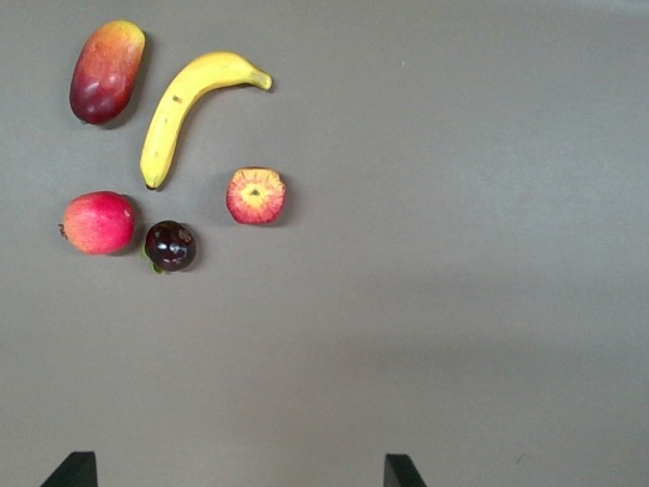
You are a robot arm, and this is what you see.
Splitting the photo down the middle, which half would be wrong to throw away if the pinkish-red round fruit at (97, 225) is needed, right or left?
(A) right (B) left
B
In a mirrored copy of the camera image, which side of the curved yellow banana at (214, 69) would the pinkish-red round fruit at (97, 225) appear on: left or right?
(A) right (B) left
A
